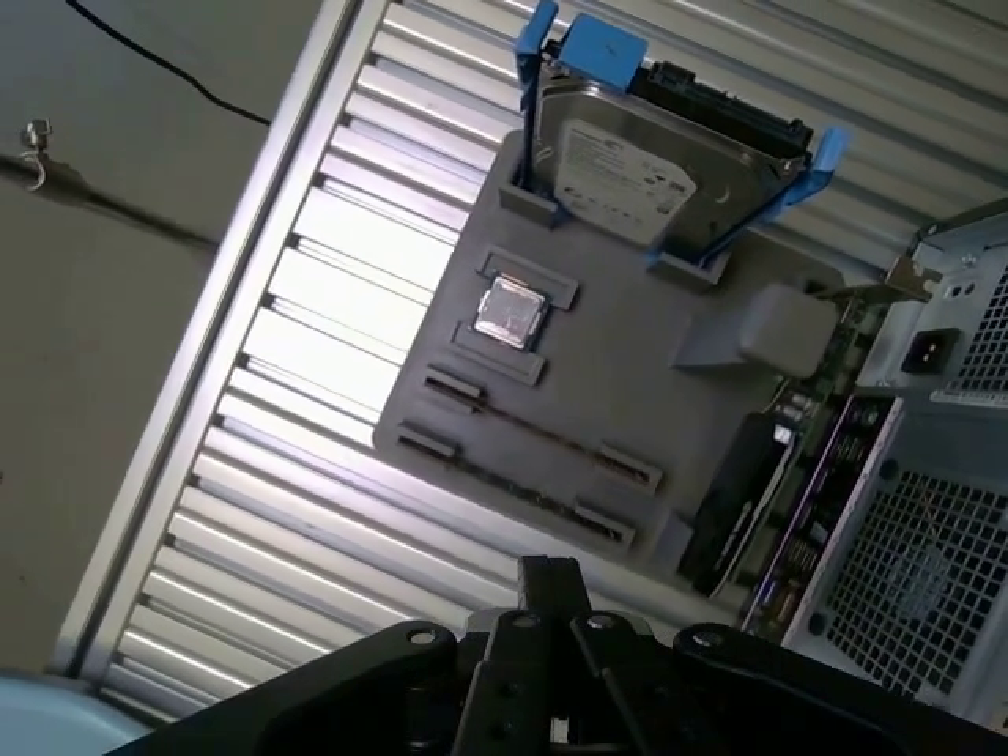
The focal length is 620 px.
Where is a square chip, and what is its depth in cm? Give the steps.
Location: (509, 315)
Edges: (481, 298), (539, 325)
Apparent size = √((539 - 481)² + (325 - 298)²) = 64 px
True size ≈ 3.6 cm
Distance = focal length × true size / apparent size = 620 × 3.6 / 64 = 34.9 cm
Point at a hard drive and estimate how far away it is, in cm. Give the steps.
Location: (667, 164)
Edges: (537, 102), (766, 204)
Apparent size = √((766 - 537)² + (204 - 102)²) = 251 px
True size ≈ 9.7 cm
Distance = focal length × true size / apparent size = 620 × 9.7 / 251 = 24.0 cm
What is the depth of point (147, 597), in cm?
38.1
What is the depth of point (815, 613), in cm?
30.2
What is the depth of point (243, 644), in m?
0.377
